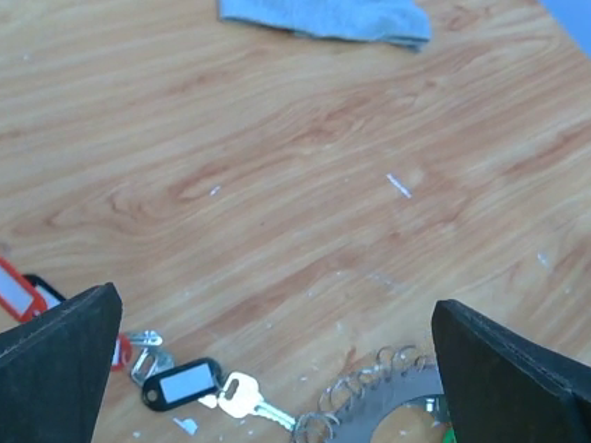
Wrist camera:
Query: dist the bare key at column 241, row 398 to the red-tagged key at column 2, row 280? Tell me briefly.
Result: Around 0.153 m.
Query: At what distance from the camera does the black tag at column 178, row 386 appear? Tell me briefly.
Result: Close to 0.315 m.
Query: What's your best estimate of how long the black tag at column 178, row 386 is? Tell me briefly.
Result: 0.047 m or so.
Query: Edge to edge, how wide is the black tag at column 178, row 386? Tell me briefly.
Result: I'd say 0.021 m.
